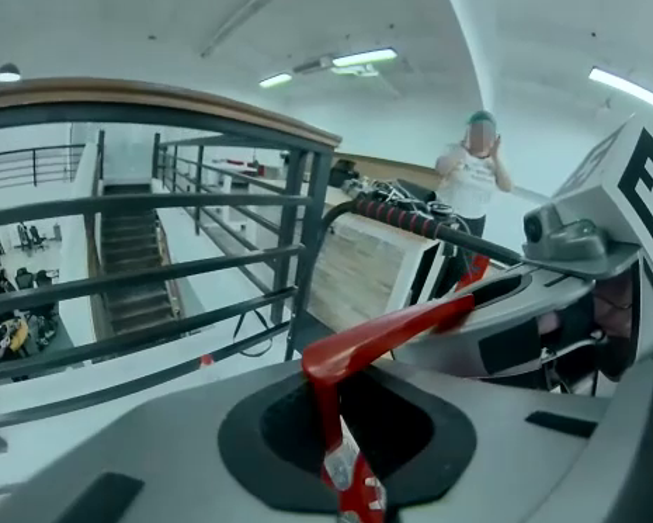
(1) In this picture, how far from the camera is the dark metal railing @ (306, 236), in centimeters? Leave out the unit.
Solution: 77.8
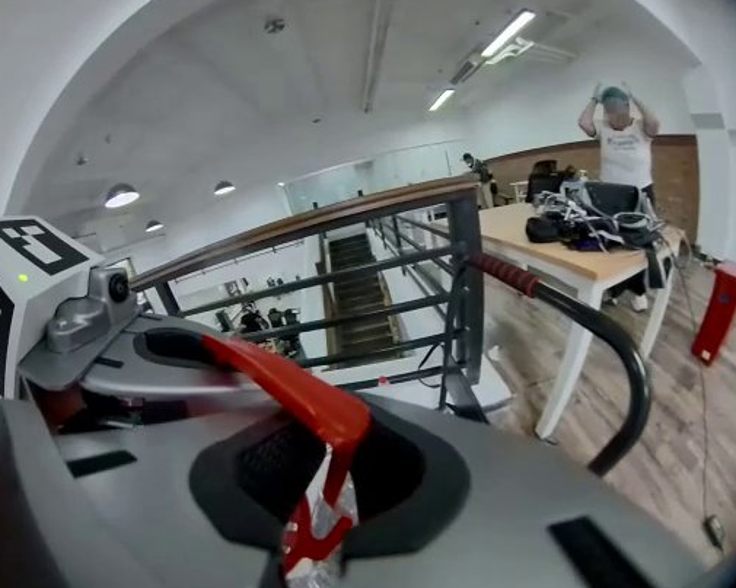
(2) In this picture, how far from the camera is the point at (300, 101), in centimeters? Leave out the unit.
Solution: 377.0
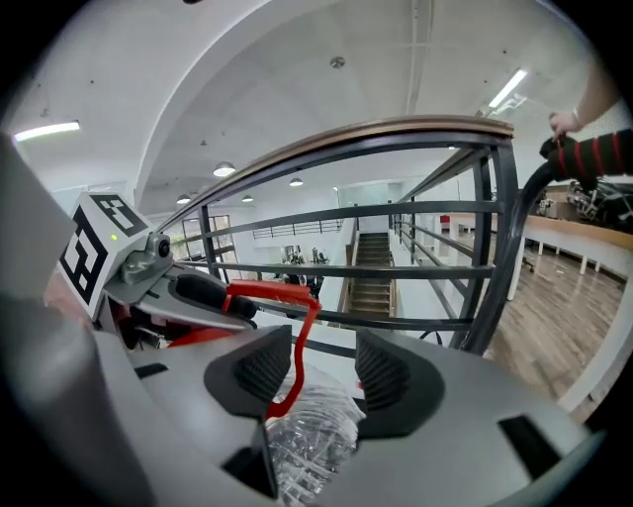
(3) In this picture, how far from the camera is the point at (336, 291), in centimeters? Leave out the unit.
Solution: 367.9
